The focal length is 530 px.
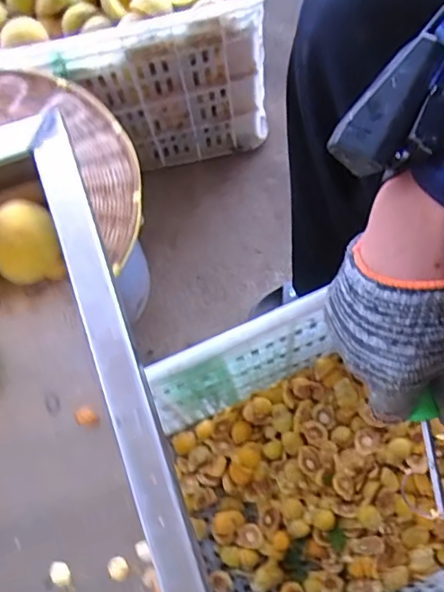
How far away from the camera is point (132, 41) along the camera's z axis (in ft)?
2.34

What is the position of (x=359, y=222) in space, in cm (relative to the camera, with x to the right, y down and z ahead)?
(12.7, -6.3, 49.7)

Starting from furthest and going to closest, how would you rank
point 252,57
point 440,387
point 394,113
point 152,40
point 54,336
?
point 252,57 → point 152,40 → point 54,336 → point 440,387 → point 394,113

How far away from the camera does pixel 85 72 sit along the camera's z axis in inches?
29.16

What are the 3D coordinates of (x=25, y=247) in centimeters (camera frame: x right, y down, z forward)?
(-14.3, -3.1, 41.0)

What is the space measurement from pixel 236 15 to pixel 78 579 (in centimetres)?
66.0

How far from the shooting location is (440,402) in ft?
1.10

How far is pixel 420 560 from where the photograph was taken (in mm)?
642

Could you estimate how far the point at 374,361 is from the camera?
32.2cm

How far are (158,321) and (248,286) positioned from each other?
0.15m

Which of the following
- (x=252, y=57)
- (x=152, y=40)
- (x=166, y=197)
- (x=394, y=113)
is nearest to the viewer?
(x=394, y=113)

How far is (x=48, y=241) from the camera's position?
0.42m

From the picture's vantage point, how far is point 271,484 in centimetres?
72.0

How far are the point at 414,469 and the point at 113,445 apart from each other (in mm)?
452

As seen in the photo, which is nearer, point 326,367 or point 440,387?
point 440,387

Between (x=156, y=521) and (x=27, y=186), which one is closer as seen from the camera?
(x=156, y=521)

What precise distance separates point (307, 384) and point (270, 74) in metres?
0.59

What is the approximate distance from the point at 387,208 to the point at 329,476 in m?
0.47

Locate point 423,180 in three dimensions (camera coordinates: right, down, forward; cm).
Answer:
(11.2, -6.1, 30.2)

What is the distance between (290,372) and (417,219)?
459mm

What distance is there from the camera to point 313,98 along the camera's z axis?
1.429ft

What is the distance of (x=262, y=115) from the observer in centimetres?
94.3
